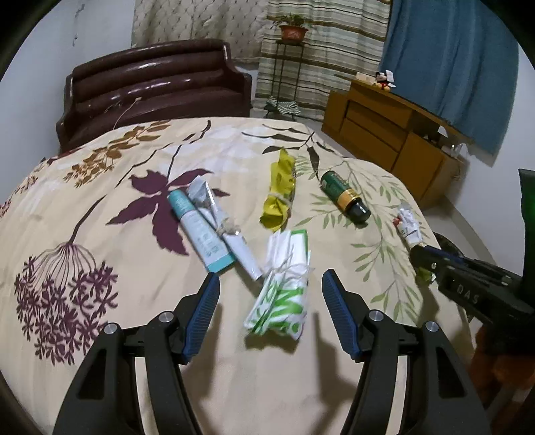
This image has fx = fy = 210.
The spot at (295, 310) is 32 mm above the work surface.
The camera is 136 mm above the work surface.
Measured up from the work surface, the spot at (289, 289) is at 33 mm.
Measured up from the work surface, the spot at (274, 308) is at 30 mm.
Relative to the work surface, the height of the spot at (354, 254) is 0 mm.
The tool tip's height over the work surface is 18 mm.
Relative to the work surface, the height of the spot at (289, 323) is 29 mm.
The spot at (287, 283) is 34 mm above the work surface.
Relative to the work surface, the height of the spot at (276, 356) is 0 mm.
